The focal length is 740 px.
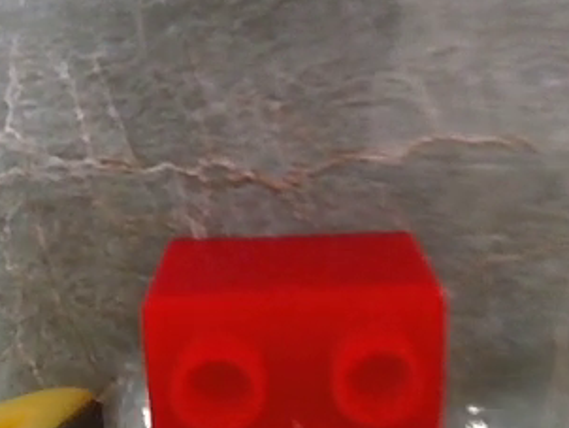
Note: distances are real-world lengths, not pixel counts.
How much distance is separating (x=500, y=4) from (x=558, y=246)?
0.108 feet

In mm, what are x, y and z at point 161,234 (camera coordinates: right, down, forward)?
(-15, 2, 95)

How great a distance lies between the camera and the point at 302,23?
0.087 meters

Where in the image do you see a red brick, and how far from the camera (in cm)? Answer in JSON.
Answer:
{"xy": [291, 406], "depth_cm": 7.9}

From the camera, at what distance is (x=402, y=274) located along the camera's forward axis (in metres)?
0.081

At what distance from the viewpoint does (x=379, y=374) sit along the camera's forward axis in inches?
3.11

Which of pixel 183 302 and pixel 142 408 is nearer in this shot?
pixel 183 302

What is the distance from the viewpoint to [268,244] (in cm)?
9.2

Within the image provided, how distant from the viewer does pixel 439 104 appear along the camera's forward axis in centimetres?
9.0

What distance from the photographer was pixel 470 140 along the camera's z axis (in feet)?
0.300

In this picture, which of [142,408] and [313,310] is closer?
[313,310]

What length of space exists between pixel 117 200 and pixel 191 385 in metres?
0.027

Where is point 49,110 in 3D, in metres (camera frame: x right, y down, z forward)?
(-0.028, -0.013, 0.090)

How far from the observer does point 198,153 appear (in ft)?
0.301

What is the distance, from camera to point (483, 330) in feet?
0.326

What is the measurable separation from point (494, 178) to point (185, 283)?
0.135ft
